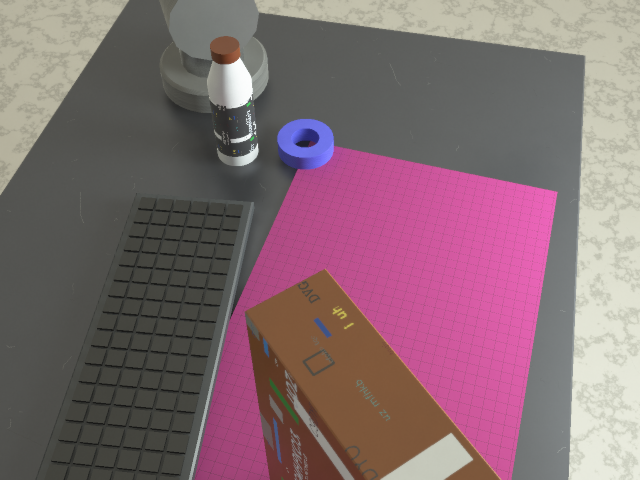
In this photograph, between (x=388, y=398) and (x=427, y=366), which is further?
(x=427, y=366)

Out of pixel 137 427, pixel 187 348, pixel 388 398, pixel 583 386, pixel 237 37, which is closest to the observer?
pixel 388 398

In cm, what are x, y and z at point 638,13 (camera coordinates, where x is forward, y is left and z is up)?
(250.5, -100.4, 71.4)

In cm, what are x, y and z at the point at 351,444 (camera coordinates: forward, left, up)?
(39.4, -1.6, -10.1)

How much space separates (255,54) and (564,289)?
1.534 ft

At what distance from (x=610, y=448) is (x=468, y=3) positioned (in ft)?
4.992

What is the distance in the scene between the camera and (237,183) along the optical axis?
35.19 inches

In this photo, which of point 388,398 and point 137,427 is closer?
point 388,398

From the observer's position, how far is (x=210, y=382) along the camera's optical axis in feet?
2.352

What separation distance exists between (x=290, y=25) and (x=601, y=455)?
1062mm

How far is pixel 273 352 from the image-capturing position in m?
0.429

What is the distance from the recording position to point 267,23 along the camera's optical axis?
1082 mm

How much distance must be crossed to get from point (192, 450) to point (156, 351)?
10.6cm

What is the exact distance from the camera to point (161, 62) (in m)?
0.978

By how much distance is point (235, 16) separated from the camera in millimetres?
881

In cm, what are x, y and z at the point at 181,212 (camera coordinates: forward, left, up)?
(84.5, 14.7, 2.9)

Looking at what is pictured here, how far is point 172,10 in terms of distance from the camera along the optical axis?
85.2 centimetres

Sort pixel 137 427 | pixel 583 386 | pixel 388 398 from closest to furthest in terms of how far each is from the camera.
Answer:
pixel 388 398 < pixel 137 427 < pixel 583 386

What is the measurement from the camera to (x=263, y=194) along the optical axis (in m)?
0.883

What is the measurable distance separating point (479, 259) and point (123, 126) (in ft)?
1.480

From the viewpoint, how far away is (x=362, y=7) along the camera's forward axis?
2.542m

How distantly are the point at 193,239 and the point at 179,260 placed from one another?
30 millimetres
